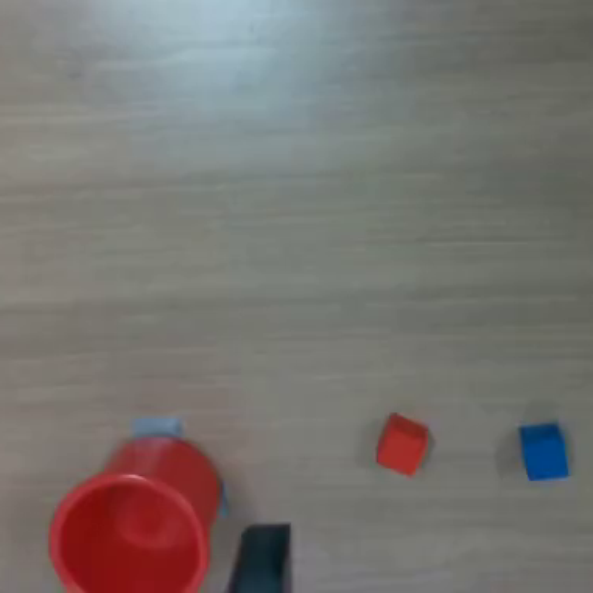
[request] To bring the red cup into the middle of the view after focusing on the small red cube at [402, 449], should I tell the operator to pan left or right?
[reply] left
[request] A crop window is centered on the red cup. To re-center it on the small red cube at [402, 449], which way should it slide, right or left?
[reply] right
